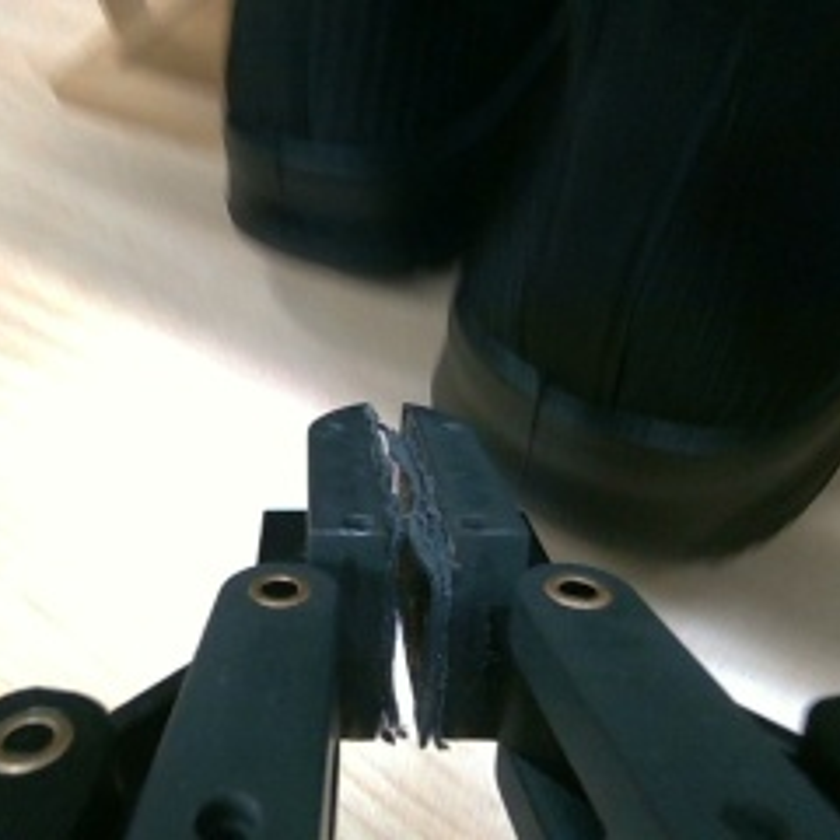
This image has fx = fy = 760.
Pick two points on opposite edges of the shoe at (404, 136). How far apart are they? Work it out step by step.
Real span ~ 7.5 cm
Endpoints: (225, 136), (516, 136)
Span in pixels = 516 - 225 = 291 px
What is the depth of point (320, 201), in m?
0.190
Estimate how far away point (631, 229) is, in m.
0.118
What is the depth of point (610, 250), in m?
0.122
